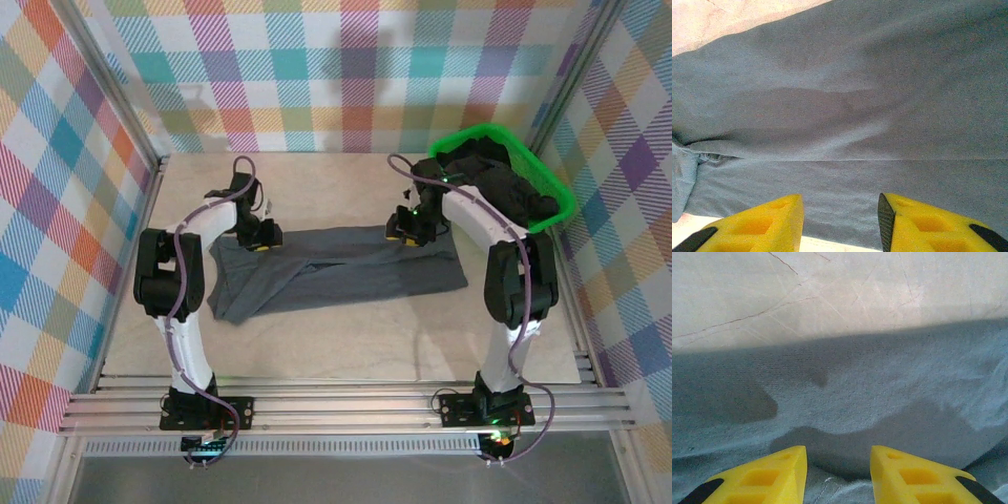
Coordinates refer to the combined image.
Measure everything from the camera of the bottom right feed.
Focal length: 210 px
how far ahead of the gripper tips is the t-shirt at pixel x=855, y=393 along its axis
(A) 0.06 metres
(B) 0.01 metres
(C) 0.04 metres
(D) 0.02 metres
C

Need to align with the t-shirt at pixel x=855, y=393: what's my horizontal and vertical correction? (in m) Round it.
right by 0.01 metres, up by 0.01 metres

